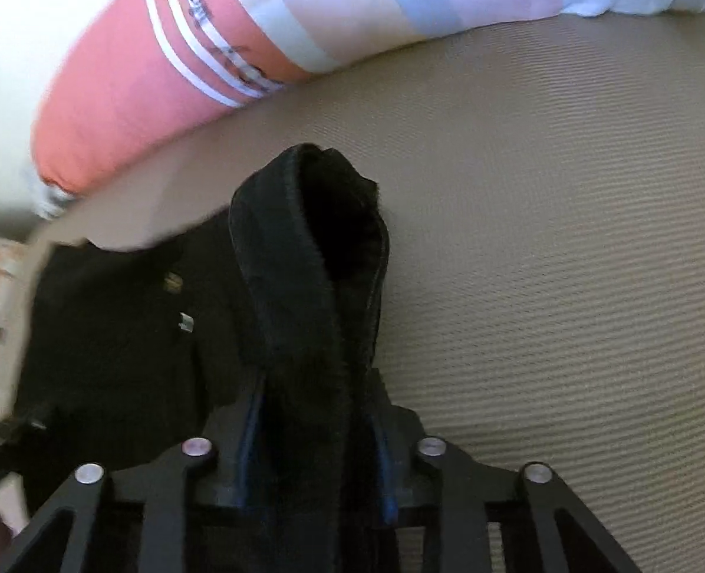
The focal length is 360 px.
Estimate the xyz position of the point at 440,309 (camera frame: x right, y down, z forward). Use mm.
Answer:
(38, 10, 154)

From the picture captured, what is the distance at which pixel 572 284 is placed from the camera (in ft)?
0.439

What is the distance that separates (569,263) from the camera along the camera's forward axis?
0.451ft

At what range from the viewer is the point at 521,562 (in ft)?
0.170

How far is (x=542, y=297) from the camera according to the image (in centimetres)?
13.8

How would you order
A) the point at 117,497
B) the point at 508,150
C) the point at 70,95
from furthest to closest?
the point at 70,95
the point at 508,150
the point at 117,497

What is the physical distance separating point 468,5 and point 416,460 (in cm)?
26.2

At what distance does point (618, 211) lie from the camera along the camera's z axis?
0.441 ft

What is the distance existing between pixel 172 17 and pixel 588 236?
302mm

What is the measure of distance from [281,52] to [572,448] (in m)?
0.287

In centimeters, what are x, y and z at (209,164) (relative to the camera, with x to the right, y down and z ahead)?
(-11.5, -10.0, 26.8)

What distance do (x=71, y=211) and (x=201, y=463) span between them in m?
0.508

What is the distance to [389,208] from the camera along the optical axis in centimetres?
18.4

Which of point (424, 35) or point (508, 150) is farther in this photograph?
point (424, 35)

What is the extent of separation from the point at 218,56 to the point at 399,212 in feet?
0.599

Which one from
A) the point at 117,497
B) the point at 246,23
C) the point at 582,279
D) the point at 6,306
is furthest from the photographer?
the point at 6,306

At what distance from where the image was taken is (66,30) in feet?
0.759

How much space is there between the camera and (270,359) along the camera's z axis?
0.369ft

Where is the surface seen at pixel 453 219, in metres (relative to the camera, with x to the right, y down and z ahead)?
(0.048, -0.032, 0.167)

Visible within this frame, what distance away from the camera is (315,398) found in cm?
9.9

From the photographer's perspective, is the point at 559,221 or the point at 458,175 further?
the point at 458,175

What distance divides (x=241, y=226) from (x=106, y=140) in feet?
1.023

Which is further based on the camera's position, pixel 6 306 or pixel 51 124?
pixel 6 306
